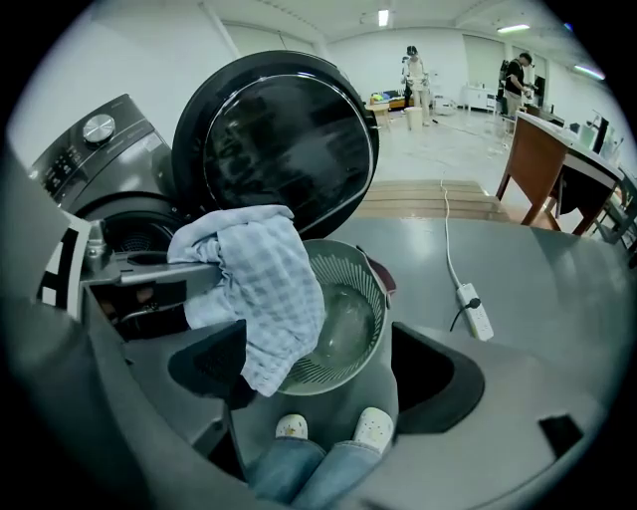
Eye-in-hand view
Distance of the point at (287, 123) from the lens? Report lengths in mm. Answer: 211
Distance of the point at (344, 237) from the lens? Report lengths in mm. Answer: 721
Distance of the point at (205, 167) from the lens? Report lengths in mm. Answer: 196
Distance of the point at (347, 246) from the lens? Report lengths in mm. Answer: 326
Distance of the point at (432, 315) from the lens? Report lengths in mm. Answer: 395
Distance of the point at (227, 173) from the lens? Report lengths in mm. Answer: 219
